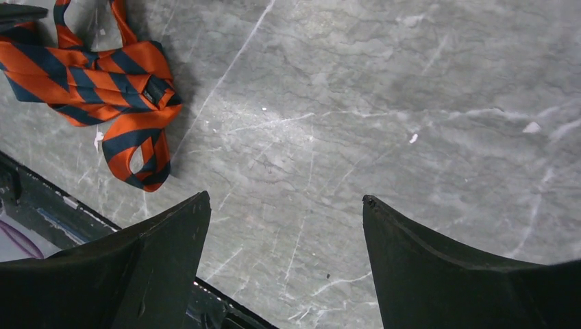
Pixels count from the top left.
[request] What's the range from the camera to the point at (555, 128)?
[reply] 19.3 centimetres
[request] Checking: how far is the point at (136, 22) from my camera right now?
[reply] 29.1 centimetres
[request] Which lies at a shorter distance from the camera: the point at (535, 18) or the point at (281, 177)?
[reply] the point at (535, 18)
